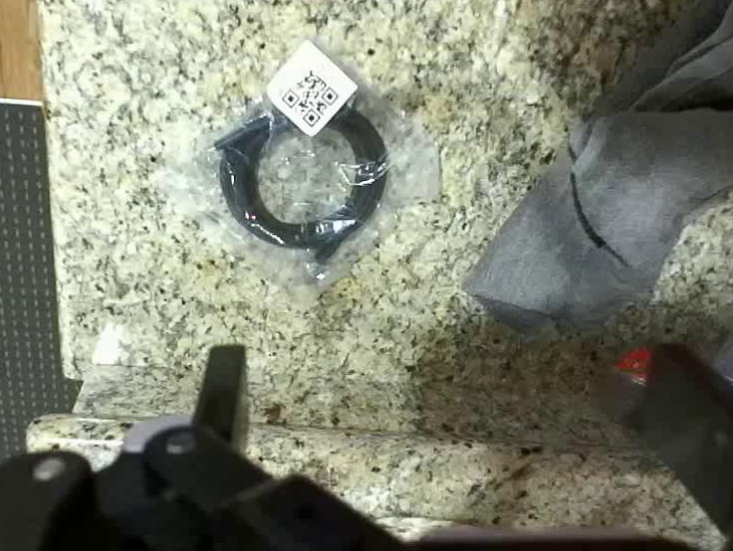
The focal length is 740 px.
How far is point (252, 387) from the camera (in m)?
0.681
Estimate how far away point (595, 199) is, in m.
0.543
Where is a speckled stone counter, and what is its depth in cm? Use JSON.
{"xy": [140, 29], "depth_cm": 54.2}
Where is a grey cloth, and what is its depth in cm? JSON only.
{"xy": [631, 181], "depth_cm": 53.3}
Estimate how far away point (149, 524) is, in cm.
11.3
